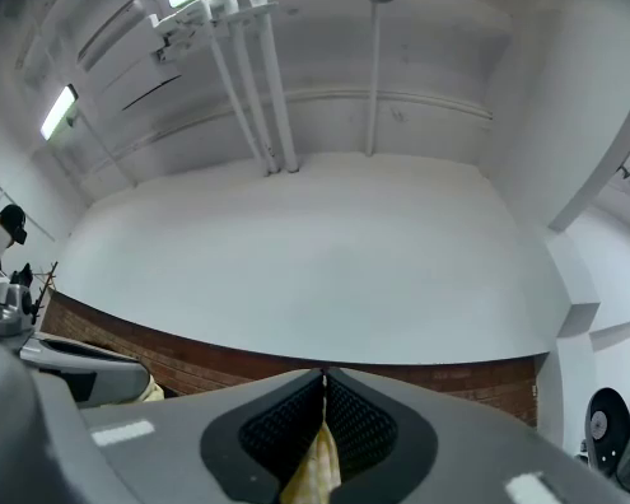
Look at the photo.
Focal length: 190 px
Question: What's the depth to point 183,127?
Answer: About 156.7 cm

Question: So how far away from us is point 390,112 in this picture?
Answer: About 132.1 cm

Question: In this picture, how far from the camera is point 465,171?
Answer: About 139.6 cm

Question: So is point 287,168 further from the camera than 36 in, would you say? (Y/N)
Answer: Y

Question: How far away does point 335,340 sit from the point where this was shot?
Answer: About 78.8 cm

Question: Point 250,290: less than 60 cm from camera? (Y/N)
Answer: N

